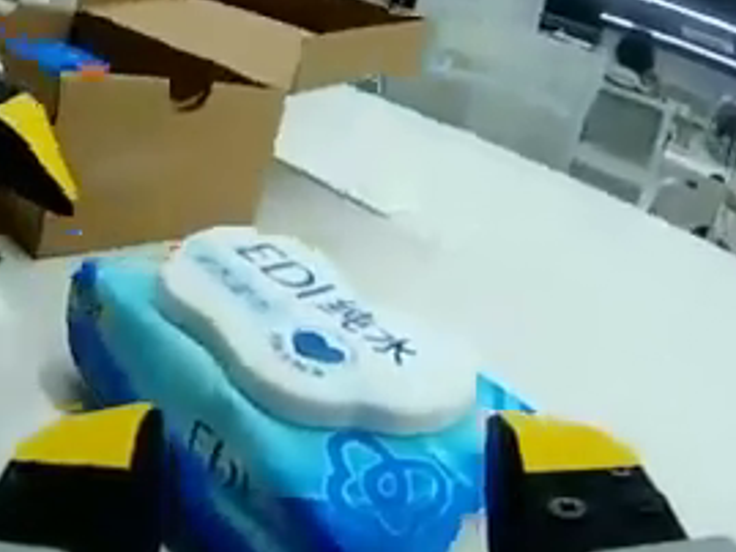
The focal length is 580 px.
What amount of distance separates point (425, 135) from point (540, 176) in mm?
199

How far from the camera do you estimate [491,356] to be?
0.314m

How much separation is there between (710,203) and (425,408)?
9.556 feet

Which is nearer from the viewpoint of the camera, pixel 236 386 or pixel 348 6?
pixel 236 386

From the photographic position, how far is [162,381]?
146 mm

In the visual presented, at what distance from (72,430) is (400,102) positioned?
48.97 inches

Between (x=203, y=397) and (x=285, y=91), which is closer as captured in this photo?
(x=203, y=397)

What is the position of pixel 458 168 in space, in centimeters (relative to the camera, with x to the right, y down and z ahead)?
(12.0, -13.9, 74.1)

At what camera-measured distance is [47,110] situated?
21.7cm

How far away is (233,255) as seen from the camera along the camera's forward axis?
17.5 centimetres

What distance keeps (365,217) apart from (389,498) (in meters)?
0.346

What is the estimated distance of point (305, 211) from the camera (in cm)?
42.4

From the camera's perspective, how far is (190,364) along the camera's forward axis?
0.471 feet

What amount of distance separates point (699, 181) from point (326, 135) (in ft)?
8.050

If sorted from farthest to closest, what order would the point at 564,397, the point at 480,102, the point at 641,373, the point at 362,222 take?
the point at 480,102
the point at 362,222
the point at 641,373
the point at 564,397

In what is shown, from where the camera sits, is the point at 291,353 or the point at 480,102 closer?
the point at 291,353

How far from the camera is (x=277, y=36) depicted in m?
0.449

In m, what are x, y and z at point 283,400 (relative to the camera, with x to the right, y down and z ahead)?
(-0.019, 0.029, 0.131)

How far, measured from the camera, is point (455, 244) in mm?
467

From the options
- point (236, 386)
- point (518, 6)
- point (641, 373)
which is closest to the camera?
point (236, 386)

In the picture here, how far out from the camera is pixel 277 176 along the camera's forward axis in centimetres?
48.1

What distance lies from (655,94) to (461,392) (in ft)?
8.206

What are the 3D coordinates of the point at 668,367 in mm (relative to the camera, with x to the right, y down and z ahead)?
(212, 74, 366)
